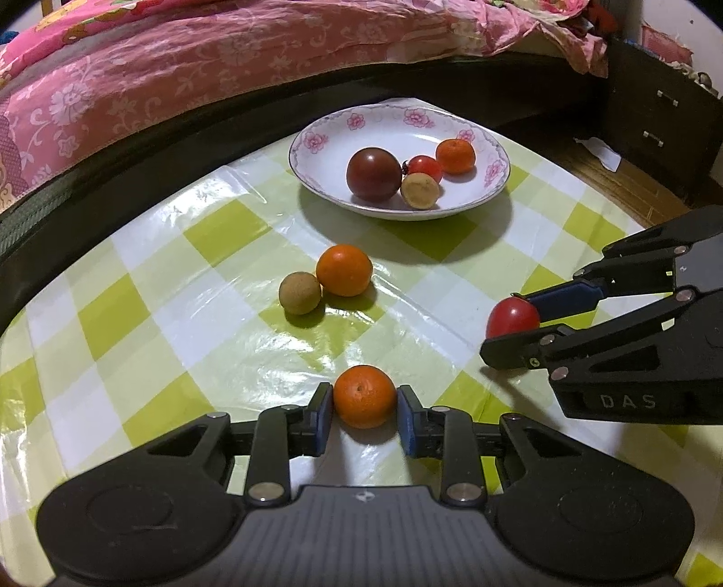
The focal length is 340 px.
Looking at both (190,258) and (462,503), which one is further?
(190,258)

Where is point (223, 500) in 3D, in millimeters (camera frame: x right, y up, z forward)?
(-27, -36, 54)

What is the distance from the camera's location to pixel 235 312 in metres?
0.202

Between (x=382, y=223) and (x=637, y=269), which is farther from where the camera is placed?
(x=382, y=223)

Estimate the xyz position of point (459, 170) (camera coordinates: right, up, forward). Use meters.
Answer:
(0.082, 0.122, 0.262)

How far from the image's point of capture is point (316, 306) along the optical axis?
205 mm

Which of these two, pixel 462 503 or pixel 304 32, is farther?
pixel 304 32

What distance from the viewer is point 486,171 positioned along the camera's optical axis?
0.844ft

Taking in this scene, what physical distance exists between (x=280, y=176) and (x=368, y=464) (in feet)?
0.812

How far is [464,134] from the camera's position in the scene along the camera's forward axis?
284mm

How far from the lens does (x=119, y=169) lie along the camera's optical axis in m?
0.219

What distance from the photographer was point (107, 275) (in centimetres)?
21.4

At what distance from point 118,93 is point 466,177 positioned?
12.46 inches

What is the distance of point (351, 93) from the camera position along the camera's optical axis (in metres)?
0.330

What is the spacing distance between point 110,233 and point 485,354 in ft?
1.071

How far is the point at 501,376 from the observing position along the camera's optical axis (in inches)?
7.03

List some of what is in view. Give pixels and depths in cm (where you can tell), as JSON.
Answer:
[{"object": "pink floral quilt", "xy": [181, 59], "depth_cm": 20.0}, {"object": "dark tomato", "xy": [374, 174], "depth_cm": 22.3}, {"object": "small red tomato", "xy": [425, 167], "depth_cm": 24.3}, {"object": "green-and-white checked cloth", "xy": [181, 316], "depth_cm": 19.9}, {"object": "white floral plate", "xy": [452, 131], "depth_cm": 29.1}, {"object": "dark drawer cabinet", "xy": [655, 122]}]

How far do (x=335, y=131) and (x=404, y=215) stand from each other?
15.2cm
